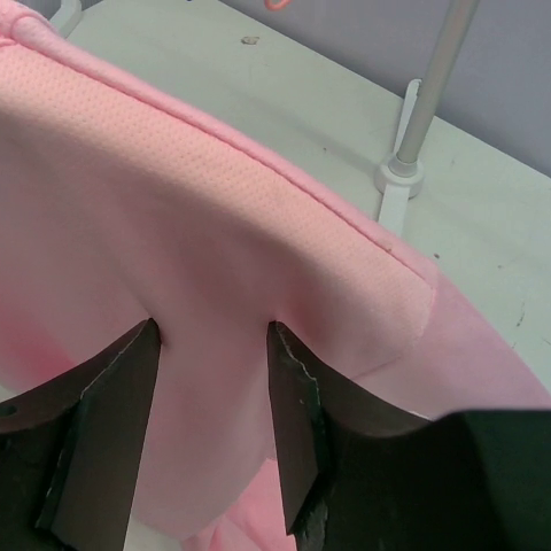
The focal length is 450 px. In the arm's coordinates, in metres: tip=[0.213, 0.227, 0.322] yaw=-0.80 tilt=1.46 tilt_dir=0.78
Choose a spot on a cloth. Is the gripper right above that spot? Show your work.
Cloth: pixel (53, 206)
Where the gripper would land: (212, 332)
Error right in the image ≈ -0.052 m
Error up in the image ≈ 0.032 m
Image right, in the arm's axes = (cos(yaw), sin(yaw)) = (cos(-0.80), sin(-0.80)) = (0.697, -0.717)
Image up, in the arm's axes = (-sin(yaw), cos(yaw)) = (0.717, 0.697)
Move = error right · image right + error up · image up = -0.052 · (0.697, -0.717) + 0.032 · (0.717, 0.697) = (-0.013, 0.060) m
Goal = tip + move = (0.213, 0.227) + (-0.013, 0.060) = (0.200, 0.287) m
Distance to move = √((-0.013)² + 0.060²) = 0.061 m
Lined up (within 0.02 m)? 0.061 ≥ 0.02, so no
